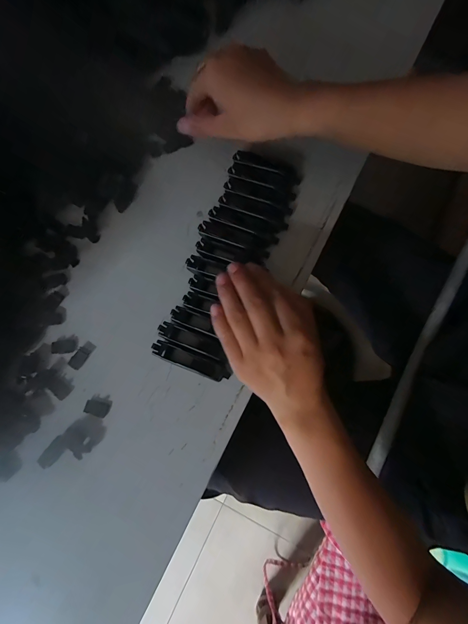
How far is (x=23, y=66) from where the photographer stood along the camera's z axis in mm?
276

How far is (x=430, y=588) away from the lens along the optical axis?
8.90 inches

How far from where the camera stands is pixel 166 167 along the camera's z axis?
32.5 centimetres

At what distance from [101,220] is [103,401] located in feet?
0.61

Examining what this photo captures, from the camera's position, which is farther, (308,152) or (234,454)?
(234,454)

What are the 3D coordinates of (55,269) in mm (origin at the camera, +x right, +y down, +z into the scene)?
(-183, -43, 299)

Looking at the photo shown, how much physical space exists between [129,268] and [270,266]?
14.9 cm

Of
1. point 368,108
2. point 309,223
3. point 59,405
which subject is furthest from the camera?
point 309,223

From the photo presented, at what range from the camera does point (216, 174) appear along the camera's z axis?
31.9cm

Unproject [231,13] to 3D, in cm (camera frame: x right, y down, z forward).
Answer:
(-0.3, -39.9, 39.1)

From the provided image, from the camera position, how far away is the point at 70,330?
0.950 feet

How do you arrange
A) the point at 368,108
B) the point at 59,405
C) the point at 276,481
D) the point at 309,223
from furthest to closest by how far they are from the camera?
the point at 276,481 → the point at 309,223 → the point at 59,405 → the point at 368,108

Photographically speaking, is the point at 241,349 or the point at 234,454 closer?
the point at 241,349

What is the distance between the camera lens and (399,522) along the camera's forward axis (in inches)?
10.04

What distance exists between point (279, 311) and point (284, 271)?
85 mm

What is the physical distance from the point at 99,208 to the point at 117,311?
0.371 feet

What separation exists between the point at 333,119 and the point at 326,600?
659 millimetres

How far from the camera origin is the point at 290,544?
2.461 ft

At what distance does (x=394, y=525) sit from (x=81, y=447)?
28.2cm

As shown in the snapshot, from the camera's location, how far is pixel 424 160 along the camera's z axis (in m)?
0.27

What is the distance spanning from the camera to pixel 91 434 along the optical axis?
26.9cm

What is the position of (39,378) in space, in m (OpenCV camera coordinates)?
(-0.184, 0.063, 0.276)
